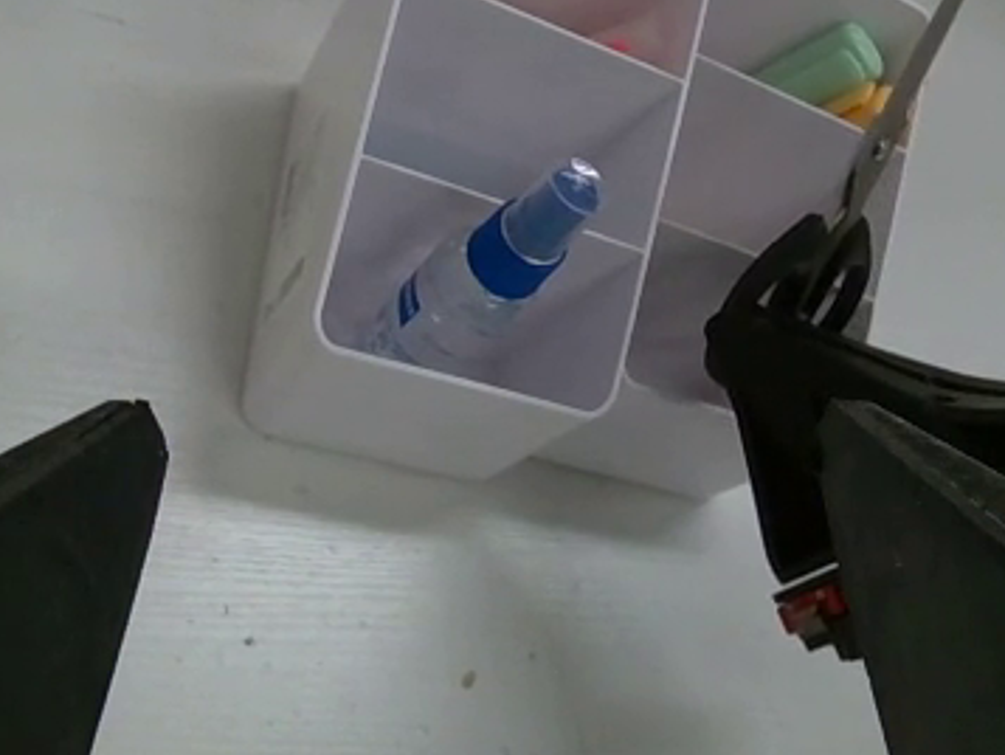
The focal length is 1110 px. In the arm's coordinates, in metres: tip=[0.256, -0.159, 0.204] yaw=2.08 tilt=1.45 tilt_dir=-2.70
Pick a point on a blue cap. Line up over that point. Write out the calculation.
Blue cap: pixel (519, 243)
Spot straight below the gripper: (156, 694)
Offset right in the image ≈ 0.049 m
Offset up in the image ≈ 0.093 m
Image right, in the arm's axes = (cos(yaw), sin(yaw)) = (cos(2.08), sin(2.08)) = (-0.487, 0.873)
Image up, in the arm's axes = (-sin(yaw), cos(yaw)) = (-0.873, -0.487)
Move = offset right · image right + offset up · image up = 0.049 · (-0.487, 0.873) + 0.093 · (-0.873, -0.487) = (-0.105, -0.003) m
New position = tip + move = (0.256, -0.159) + (-0.105, -0.003) = (0.151, -0.162) m
Distance to move = √((-0.105)² + (-0.003)²) = 0.105 m
Lined up before moving (within 0.02 m)? 0.105 ≥ 0.02, so no
